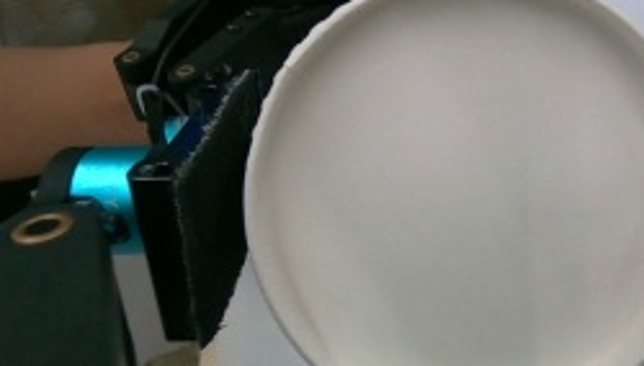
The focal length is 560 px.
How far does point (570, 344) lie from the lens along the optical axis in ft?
0.27

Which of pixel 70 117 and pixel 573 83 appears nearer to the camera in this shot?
pixel 573 83

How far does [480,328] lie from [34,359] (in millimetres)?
57

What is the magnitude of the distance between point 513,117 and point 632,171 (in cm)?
1.9

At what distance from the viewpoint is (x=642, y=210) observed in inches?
2.99

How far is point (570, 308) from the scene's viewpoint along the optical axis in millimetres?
80

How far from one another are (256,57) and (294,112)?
92mm

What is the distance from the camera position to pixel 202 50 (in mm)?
161

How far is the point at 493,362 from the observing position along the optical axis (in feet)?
0.27

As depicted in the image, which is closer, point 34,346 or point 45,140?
point 34,346

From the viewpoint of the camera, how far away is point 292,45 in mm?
185

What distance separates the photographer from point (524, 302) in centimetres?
8.1

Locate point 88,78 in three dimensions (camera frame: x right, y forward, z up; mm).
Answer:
(-137, 351, 63)

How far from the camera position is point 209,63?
0.15 m

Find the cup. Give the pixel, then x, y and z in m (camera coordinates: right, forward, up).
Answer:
(477, 192), at (0.023, 0.080, -0.001)

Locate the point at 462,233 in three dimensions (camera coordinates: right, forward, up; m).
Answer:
(0.021, 0.081, -0.007)

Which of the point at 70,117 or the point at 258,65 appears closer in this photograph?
the point at 258,65

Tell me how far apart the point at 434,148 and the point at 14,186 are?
0.47m
